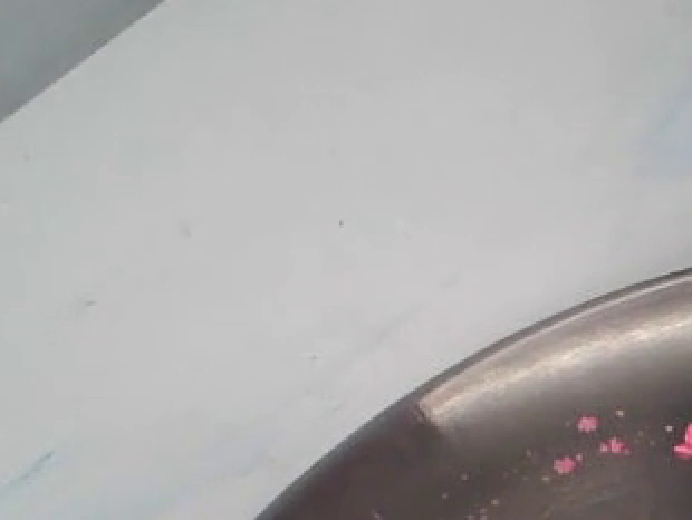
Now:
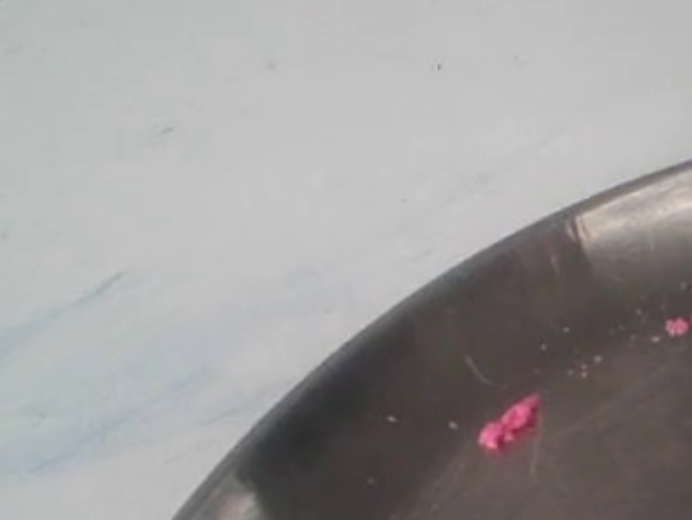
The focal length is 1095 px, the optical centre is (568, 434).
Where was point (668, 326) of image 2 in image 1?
[556, 466]
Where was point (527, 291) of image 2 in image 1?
[425, 445]
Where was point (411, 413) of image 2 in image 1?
out of view
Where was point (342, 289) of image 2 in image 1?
[260, 449]
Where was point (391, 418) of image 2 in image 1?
out of view
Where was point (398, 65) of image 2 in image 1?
[302, 223]
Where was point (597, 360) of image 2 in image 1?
[494, 504]
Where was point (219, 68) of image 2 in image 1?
[135, 236]
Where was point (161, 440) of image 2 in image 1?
out of view
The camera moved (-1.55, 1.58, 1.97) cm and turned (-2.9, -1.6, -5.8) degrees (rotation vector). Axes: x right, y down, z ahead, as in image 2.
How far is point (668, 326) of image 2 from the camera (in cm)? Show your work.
Same point in image 1: (556, 466)
Lens distortion: small
Without the rotation = (556, 466) rotated by (2.9, 1.6, 5.8) degrees = (586, 411)
Disparity in y = 411 − 326 = 85 px
Pixels from centre = 411 − 434 = -23 px
Depth = (focal length × move down − pixels from centre × move ahead) ÷ disparity = (1095 × 1.58 − (-23) × 1.97) ÷ 85 = (1730.1 − (-45.31)) ÷ 85 = 1775.41 ÷ 85 = 20.9 cm
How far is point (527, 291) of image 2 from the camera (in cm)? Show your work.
Same point in image 1: (425, 445)
Lens distortion: small
Without the rotation = (425, 445) rotated by (2.9, 1.6, 5.8) degrees = (458, 377)
Disparity in y = 377 − 291 = 86 px
Pixels from centre = 377 − 434 = -57 px
Depth = (focal length × move down − pixels from centre × move ahead) ÷ disparity = (1095 × 1.58 − (-57) × 1.97) ÷ 86 = (1730.1 − (-112.29)) ÷ 86 = 1842.39 ÷ 86 = 21.4 cm
